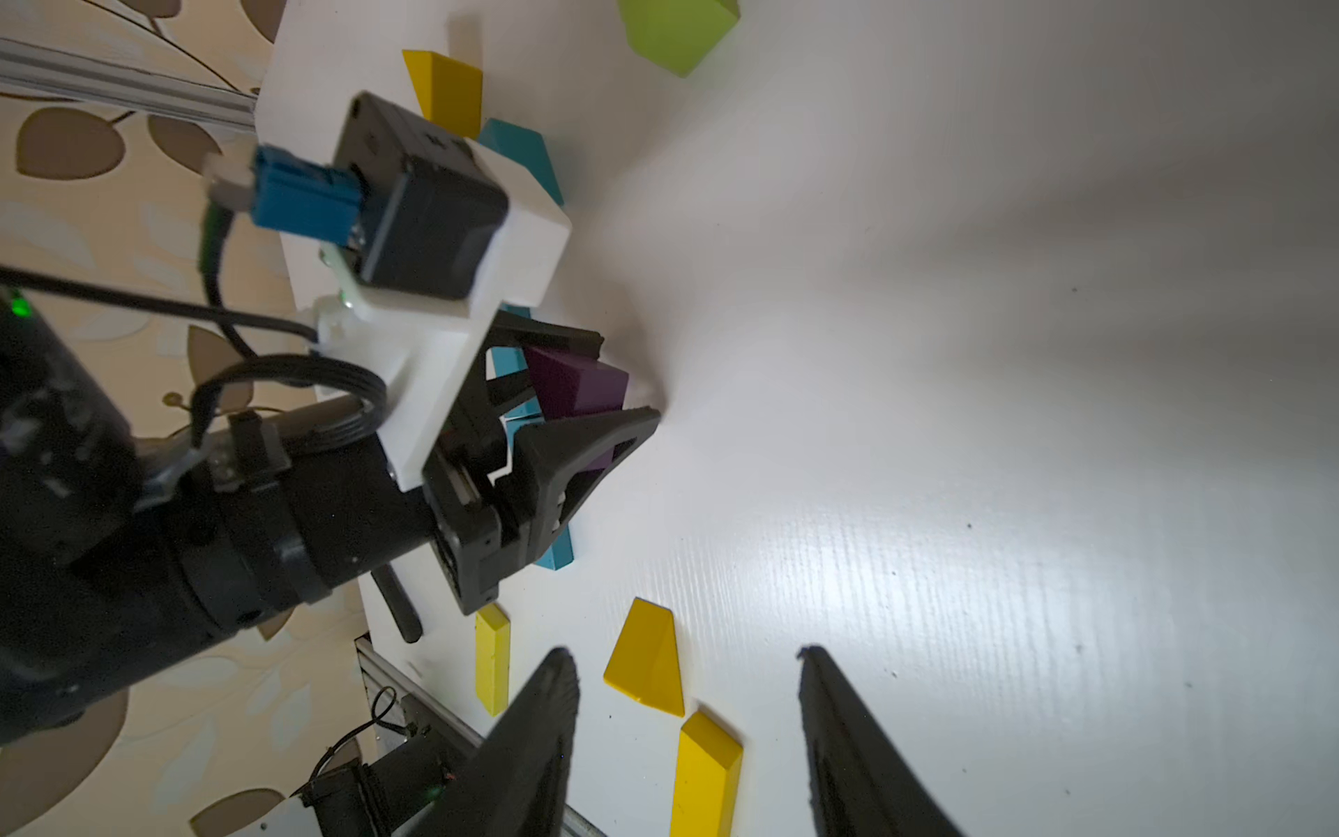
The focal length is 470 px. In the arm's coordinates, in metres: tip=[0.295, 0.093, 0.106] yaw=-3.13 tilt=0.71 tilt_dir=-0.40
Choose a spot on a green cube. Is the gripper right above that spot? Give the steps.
Green cube: at (677, 30)
Going straight down, the gripper lands at: (853, 511)
Offset right in the image ~ -0.069 m
Offset up in the image ~ 0.160 m
Image right, in the arm's axes = (cos(yaw), sin(yaw)) = (cos(-3.13), sin(-3.13)) = (-1.000, -0.012)
Image up, in the arm's axes = (-sin(yaw), cos(yaw)) = (0.012, -1.000)
Move = offset right * image right + offset up * image up = -0.069 * (-1.000, -0.012) + 0.160 * (0.012, -1.000) = (0.071, -0.159) m
New position = tip + move = (0.295, 0.093) + (0.071, -0.159) = (0.366, -0.066) m
Distance to move = sqrt(0.071**2 + (-0.159)**2) = 0.174 m
Lined up (within 0.02 m)? 0.174 >= 0.02, so no
